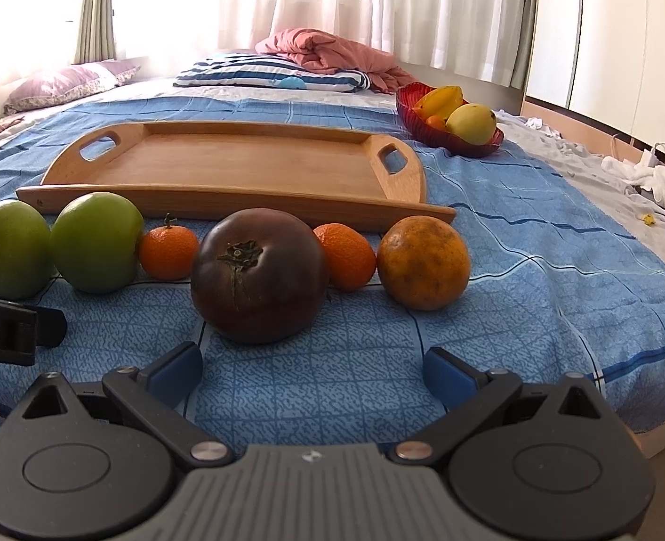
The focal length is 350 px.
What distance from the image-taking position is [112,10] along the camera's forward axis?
1162 mm

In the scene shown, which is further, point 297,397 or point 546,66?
point 546,66

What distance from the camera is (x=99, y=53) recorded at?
1225 mm

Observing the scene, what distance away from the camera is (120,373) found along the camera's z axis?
7.9 cm

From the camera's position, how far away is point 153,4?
1.243 metres

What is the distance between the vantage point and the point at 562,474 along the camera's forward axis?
4.4cm

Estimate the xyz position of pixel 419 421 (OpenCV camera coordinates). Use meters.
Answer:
(0.036, 0.061, 0.131)

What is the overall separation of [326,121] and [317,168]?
287 millimetres

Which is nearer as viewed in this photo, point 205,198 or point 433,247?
point 433,247

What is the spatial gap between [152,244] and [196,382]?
0.292 ft

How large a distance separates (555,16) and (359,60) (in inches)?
40.49

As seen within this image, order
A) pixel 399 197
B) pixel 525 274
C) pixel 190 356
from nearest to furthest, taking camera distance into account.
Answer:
pixel 190 356, pixel 525 274, pixel 399 197

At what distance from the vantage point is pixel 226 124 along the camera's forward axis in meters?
0.435

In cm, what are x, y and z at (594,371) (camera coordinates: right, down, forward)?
(14.5, 5.6, 14.8)

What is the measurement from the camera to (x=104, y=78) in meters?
1.155

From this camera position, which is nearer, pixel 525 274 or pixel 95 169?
pixel 525 274

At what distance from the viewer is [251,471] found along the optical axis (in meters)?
0.051

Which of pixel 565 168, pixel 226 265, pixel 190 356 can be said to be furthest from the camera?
pixel 565 168

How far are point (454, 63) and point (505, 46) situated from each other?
345 mm

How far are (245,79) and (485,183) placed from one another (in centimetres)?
101.1

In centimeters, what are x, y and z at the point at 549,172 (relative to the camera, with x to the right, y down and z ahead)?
(38.5, -17.0, 51.8)

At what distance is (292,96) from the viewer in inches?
36.33

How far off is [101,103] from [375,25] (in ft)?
4.558
